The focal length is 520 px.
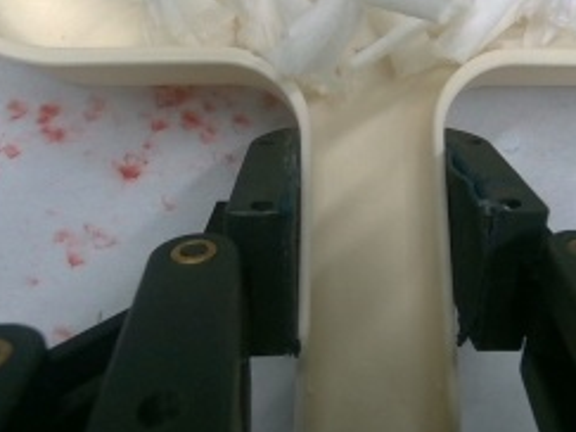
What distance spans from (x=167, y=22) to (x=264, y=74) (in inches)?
0.99

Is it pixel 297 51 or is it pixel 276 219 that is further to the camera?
pixel 297 51

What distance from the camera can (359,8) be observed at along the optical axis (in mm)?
95

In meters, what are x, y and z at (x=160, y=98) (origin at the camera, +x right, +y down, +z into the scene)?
(-0.027, -0.025, 0.114)

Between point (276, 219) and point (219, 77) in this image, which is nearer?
point (276, 219)

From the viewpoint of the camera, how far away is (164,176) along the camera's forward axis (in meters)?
0.112

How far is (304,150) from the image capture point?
92mm

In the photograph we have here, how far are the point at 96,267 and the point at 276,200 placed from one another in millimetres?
53

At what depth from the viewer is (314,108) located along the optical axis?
0.102 meters

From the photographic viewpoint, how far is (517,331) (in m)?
0.077

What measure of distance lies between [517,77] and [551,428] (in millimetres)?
62

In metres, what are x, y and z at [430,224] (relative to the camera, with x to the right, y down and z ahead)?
(0.027, 0.002, 0.096)

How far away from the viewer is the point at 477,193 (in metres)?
0.077

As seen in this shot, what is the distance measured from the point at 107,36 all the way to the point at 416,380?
90mm

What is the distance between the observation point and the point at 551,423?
6.8cm

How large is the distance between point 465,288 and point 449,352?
0.015m

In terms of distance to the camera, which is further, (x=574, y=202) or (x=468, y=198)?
(x=574, y=202)

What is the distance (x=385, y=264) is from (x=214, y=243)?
38mm

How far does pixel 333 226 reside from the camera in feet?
0.325

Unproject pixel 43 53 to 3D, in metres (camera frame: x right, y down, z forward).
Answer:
(-0.042, -0.028, 0.092)

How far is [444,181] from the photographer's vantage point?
0.089m
